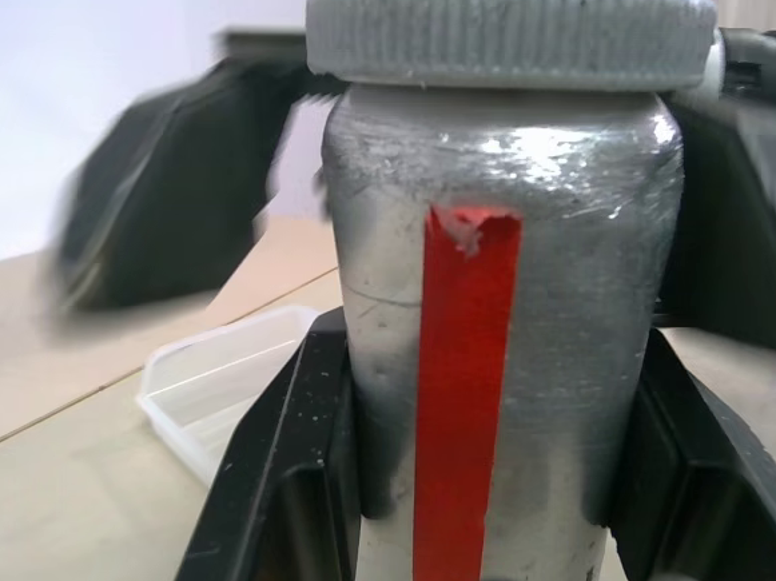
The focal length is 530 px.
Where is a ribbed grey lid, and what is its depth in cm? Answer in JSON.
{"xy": [512, 32], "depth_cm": 5.2}
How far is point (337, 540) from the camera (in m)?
0.064
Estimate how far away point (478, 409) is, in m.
0.060
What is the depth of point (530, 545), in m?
0.070
